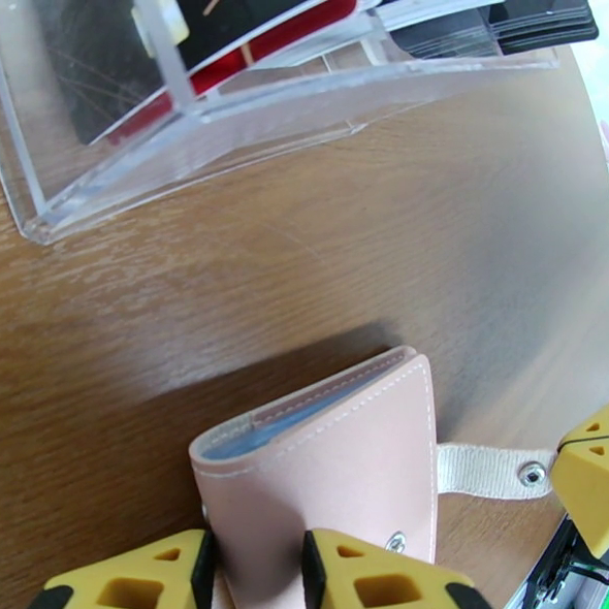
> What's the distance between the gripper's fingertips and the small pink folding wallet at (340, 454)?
0.024 m from the fingertips.
